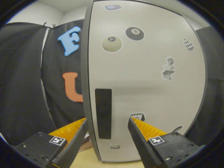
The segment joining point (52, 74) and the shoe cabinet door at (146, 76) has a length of 88.3 centimetres.
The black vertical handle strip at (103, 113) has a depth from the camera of 19.2 centimetres.
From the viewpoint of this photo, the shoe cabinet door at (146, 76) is 17.6 centimetres away.
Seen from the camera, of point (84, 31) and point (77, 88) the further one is point (77, 88).
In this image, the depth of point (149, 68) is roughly 17.3 centimetres.
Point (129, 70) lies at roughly 17.8 centimetres from the camera.
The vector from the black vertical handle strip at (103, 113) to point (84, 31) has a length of 24.8 centimetres.
